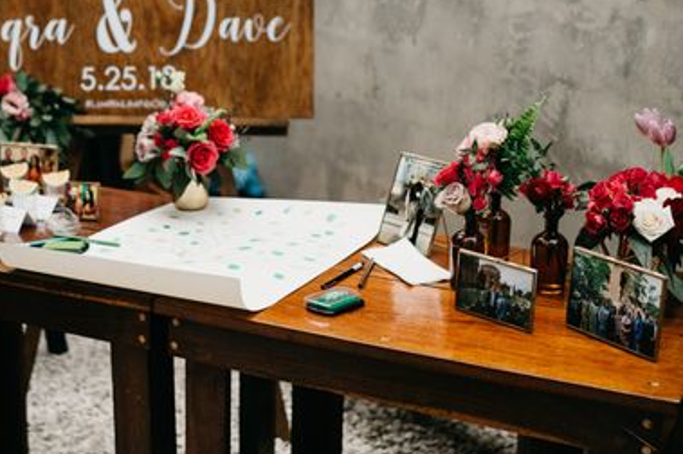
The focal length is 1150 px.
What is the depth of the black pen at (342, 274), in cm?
240.8
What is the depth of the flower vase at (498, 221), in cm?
240.4
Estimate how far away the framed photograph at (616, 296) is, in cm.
201.6
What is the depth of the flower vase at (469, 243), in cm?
238.8
